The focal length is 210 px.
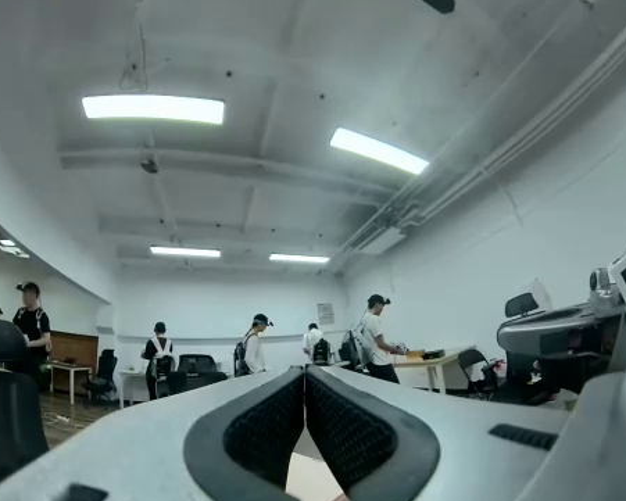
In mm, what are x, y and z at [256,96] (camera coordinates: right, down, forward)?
(-609, -1739, 2025)

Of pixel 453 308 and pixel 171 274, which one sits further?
pixel 171 274

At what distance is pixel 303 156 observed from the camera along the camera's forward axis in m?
2.88

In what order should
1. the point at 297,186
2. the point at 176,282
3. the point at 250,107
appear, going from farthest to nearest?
the point at 176,282 > the point at 297,186 > the point at 250,107

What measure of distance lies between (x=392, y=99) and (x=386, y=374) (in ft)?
10.89

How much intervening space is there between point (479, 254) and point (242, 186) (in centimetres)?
376.0

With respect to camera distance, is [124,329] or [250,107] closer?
[250,107]

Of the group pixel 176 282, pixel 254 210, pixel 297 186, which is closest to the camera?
pixel 297 186

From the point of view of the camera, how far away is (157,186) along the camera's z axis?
2.48 metres

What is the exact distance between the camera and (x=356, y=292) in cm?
535.8

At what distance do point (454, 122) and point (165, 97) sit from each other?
3501 mm

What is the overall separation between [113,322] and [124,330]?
302mm

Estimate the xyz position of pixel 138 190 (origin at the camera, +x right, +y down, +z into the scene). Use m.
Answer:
(-2.738, -0.988, 2.657)

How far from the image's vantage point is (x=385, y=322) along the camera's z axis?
4.34 metres

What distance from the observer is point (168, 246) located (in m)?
3.16

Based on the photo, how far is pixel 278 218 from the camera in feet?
12.75

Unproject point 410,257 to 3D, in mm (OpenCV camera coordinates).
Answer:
(1903, 123, 3952)

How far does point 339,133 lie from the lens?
1769 mm

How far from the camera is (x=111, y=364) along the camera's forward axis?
2714 millimetres

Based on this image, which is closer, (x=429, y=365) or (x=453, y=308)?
(x=429, y=365)

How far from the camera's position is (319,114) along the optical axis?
92.83 inches

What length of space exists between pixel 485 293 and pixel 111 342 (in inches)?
270.49

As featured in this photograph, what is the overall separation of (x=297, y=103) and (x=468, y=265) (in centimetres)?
330.5
